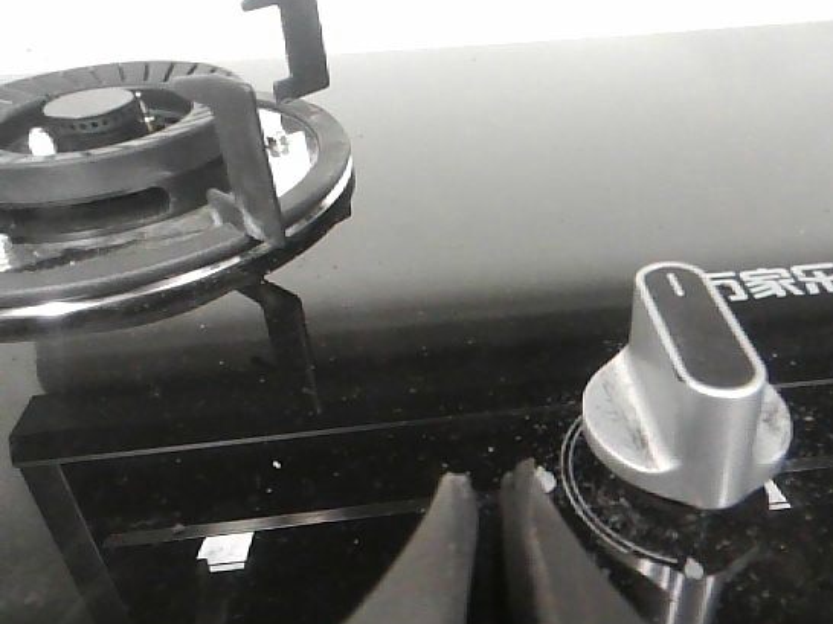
The black pan support located at [139, 164] is on the left or the right of the end effector? -> left
How far off is the silver knob located at [690, 389] from the hand's fingertips? No need to be exact. -> 4cm
camera to the black pan support located at [139, 164] distance pls
No need to be exact. -> 27cm
